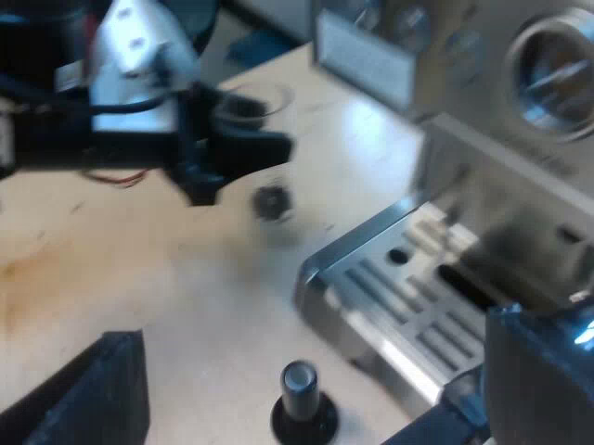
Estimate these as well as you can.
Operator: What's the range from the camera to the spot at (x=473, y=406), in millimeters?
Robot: 253 mm.
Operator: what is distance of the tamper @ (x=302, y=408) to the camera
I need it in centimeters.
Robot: 38 cm.
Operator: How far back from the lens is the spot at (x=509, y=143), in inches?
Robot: 9 in.
